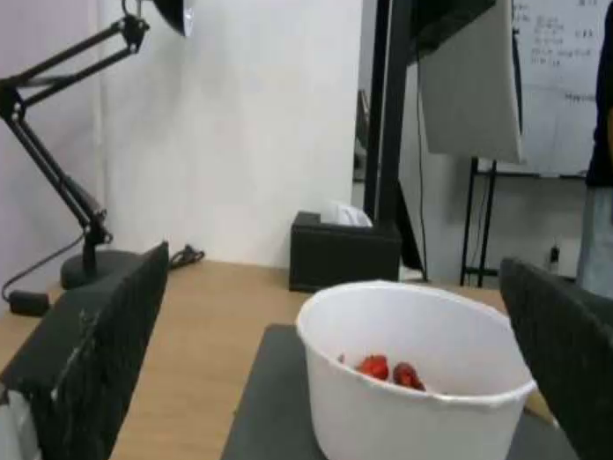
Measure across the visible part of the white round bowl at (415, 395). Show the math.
True size ~ 18.4 cm
Edge pixels: (307, 357), (515, 430)
Size in pixels = sqrt((515 - 307)**2 + (430 - 357)**2) = 220 px
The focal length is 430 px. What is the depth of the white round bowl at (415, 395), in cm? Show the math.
Distance = focal length * true size / size in pixels = 430 * 18.4 / 220 = 36.0 cm
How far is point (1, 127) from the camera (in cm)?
91.6
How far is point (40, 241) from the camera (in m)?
0.955
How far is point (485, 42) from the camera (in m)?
1.670
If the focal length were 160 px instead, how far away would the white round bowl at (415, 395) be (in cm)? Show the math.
Distance = focal length * true size / size in pixels = 160 * 18.4 / 220 = 13.4 cm
